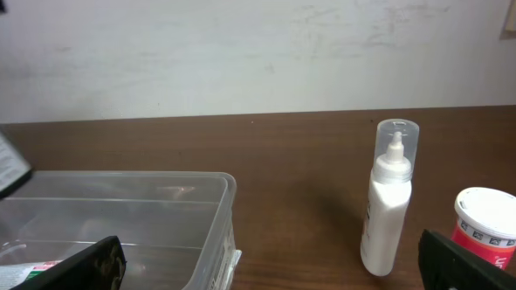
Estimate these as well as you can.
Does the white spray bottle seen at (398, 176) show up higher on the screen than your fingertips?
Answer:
Yes.
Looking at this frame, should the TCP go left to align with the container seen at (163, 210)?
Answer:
Yes
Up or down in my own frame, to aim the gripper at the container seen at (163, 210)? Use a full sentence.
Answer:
For pointing at the container seen at (163, 210), the required vertical shift in the end effector's frame is down.
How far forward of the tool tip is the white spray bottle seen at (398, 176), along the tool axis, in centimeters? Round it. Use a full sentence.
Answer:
Along where the gripper points, the separation between its tips and the white spray bottle seen at (398, 176) is 12 cm.
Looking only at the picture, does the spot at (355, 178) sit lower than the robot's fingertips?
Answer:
No.
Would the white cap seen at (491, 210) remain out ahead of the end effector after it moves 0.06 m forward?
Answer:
Yes
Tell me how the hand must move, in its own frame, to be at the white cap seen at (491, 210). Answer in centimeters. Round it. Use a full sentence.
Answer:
Using the gripper's own axes, the move from the fingertips to the white cap seen at (491, 210) is 15 cm right, 4 cm down and 8 cm forward.
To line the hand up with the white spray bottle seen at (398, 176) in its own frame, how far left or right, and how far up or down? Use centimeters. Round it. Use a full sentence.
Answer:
To center the white spray bottle seen at (398, 176) on the tool axis, the gripper moves 11 cm right and 4 cm down.
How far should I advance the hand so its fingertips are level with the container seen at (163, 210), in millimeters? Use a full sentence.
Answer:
To be level with the container seen at (163, 210), the gripper must still advance 171 mm.
